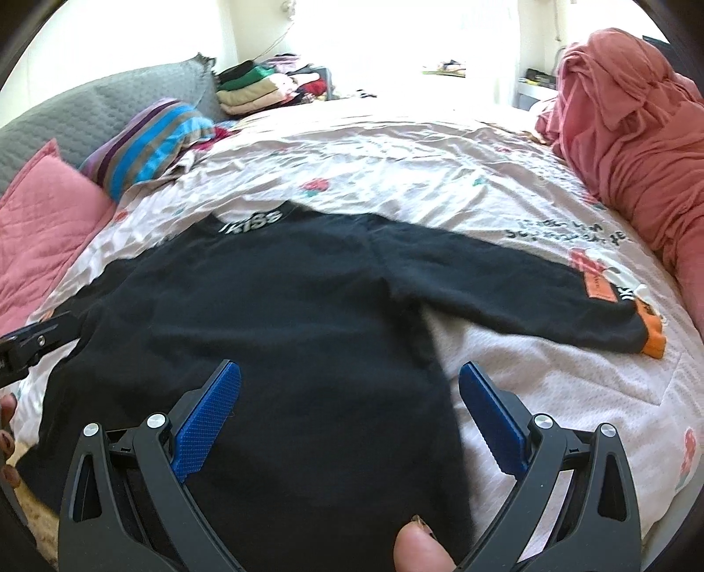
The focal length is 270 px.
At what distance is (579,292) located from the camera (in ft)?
0.697

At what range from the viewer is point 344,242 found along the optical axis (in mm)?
305

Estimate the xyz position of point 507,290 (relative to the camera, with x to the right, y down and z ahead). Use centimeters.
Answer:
(15.1, 0.1, 22.7)

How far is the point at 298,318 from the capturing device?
0.781ft

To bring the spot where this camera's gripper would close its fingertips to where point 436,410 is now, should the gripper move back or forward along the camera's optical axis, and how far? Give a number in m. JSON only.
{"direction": "forward", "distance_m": 0.022}

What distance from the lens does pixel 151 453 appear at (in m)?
0.047

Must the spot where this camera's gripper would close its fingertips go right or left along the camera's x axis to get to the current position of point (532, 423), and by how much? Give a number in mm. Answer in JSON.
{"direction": "right", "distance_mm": 54}

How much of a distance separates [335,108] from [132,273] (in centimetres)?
126.1

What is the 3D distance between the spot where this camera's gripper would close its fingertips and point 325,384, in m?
0.062

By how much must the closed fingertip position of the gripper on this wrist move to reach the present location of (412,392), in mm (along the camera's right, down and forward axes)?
(40, 31, 35)

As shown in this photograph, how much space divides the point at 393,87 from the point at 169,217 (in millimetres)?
2617

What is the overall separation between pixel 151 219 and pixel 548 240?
2.356 ft

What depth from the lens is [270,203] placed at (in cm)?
41.5

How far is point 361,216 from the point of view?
0.346 m

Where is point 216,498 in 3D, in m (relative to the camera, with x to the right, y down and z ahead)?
(-0.085, 0.134, 0.118)

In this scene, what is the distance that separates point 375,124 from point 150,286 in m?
0.830

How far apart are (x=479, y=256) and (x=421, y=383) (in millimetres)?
171

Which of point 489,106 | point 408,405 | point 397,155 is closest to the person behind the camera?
point 408,405

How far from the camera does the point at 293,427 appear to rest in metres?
0.156

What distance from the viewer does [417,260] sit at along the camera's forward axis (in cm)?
27.2

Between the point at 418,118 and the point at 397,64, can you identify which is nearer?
the point at 418,118

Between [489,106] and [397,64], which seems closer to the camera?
[489,106]

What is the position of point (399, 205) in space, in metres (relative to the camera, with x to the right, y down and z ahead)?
(0.073, -0.121, 0.374)

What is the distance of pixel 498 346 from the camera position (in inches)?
6.86

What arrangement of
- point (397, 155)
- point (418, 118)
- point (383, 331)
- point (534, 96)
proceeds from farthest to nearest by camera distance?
point (534, 96) → point (418, 118) → point (397, 155) → point (383, 331)

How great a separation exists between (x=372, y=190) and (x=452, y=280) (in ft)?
0.793

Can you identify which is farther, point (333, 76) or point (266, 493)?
point (333, 76)
